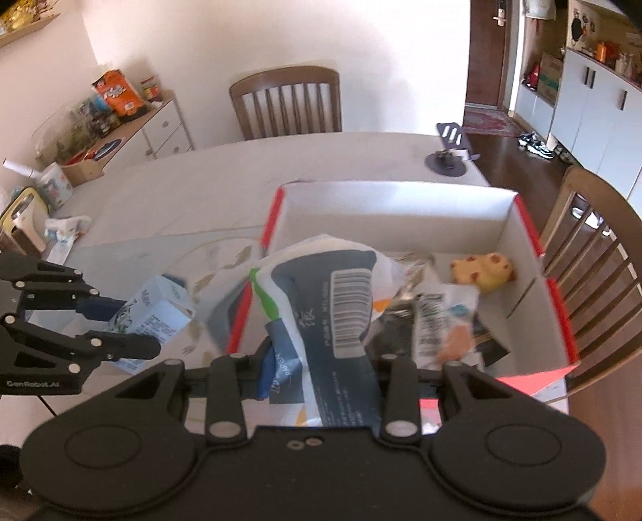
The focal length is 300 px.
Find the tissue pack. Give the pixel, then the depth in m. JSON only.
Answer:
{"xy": [321, 316], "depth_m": 0.097}

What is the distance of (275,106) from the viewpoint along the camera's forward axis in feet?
3.686

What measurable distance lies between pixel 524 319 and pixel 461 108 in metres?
1.206

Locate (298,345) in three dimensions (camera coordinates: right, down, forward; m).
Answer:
(-0.005, 0.024, 0.099)

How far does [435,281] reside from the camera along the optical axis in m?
0.303

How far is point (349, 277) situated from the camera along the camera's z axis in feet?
0.321

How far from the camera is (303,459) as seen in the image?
49mm

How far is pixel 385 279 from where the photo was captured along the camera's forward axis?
0.358 ft

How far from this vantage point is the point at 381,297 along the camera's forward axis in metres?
0.113

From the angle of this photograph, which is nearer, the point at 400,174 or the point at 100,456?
the point at 100,456

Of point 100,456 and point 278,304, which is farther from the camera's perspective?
point 278,304

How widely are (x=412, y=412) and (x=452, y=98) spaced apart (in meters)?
1.386

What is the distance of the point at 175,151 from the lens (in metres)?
1.141

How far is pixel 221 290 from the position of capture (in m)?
0.384

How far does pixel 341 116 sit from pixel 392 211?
1.036 meters

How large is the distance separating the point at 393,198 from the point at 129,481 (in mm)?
332

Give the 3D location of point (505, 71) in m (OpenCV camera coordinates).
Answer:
(1.840, -1.946, 1.932)

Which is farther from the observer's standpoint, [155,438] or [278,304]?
[278,304]

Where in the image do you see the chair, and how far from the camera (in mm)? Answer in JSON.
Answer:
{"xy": [287, 102], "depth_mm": 1113}
